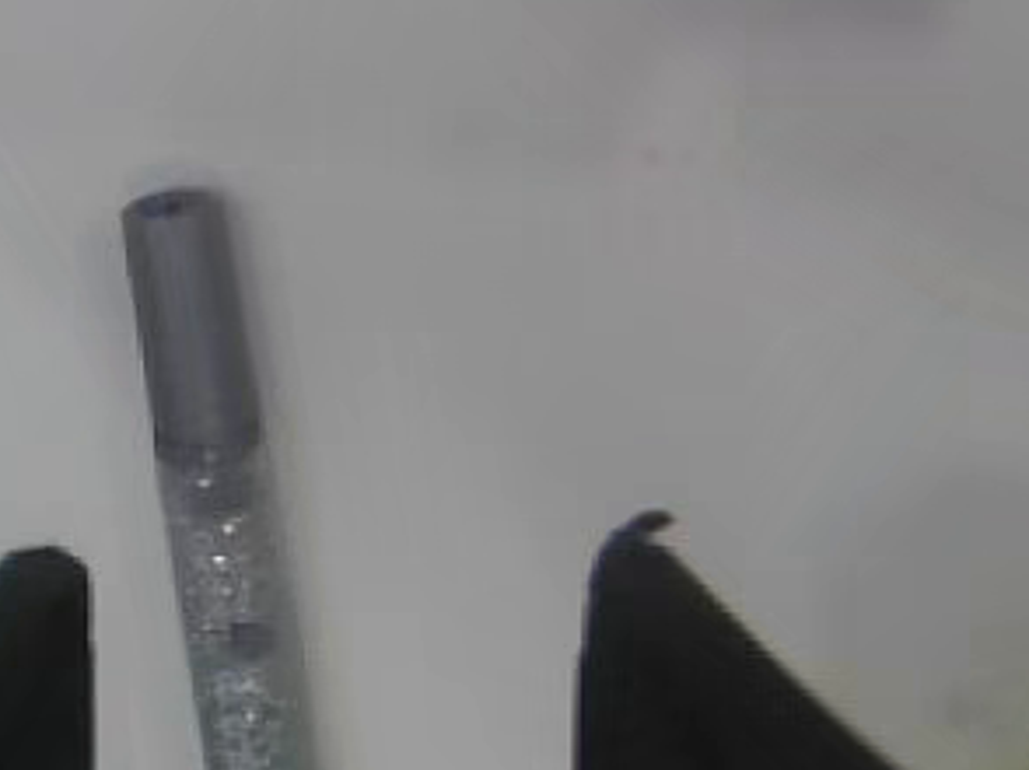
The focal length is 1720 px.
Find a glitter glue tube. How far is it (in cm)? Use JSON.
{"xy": [246, 670], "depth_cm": 22.3}
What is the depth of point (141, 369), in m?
0.223
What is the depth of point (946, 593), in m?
0.215
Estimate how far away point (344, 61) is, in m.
0.205
